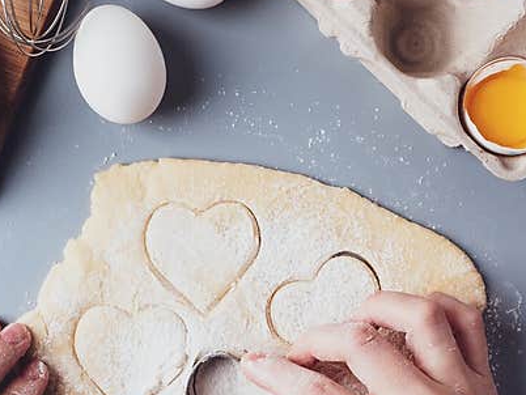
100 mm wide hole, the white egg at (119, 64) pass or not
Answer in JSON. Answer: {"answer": true}
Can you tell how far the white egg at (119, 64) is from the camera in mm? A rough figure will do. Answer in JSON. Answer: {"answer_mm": 559}
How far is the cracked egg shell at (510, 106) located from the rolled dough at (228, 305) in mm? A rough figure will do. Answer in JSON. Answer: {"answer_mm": 159}
